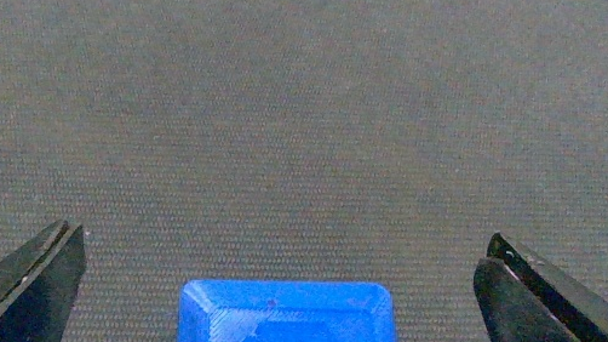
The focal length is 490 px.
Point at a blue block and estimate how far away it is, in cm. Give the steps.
Location: (254, 338)
Edge pixels: (177, 338), (396, 338)
Span in pixels = 396 - 177 = 219 px
Real span: about 4.4 cm
Depth = focal length * real span / span in pixels = 490 * 4.4 / 219 = 9.8 cm
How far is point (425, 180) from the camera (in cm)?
19.4
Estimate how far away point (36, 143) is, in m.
0.19
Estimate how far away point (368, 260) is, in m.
0.17
